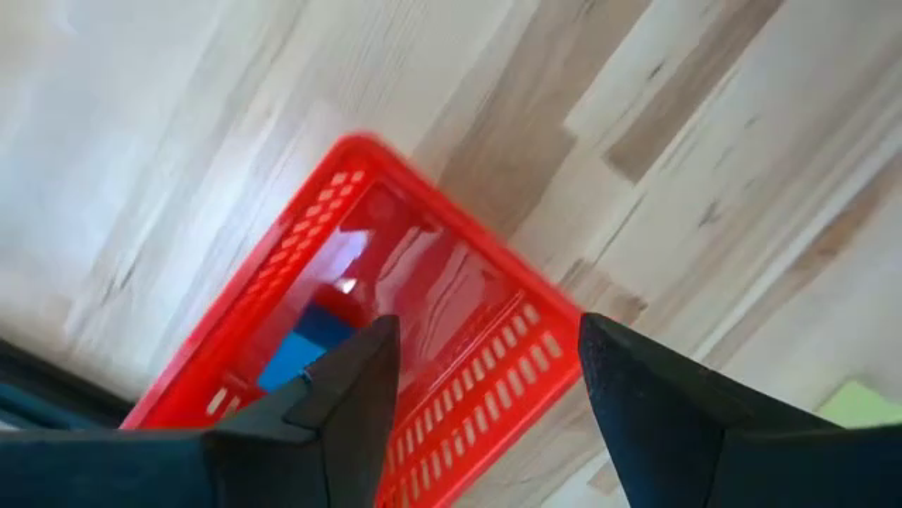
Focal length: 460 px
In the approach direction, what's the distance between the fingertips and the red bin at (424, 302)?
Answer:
9.2 centimeters.
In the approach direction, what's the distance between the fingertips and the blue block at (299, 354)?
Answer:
5.9 centimeters.
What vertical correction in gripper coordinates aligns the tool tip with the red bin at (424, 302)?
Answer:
Down by 3.4 centimeters.
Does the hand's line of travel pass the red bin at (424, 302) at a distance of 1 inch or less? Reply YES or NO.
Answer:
NO.
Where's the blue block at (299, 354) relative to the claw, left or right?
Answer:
Left.
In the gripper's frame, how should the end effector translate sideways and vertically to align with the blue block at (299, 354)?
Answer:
Left by 7.1 centimeters, down by 4.2 centimeters.
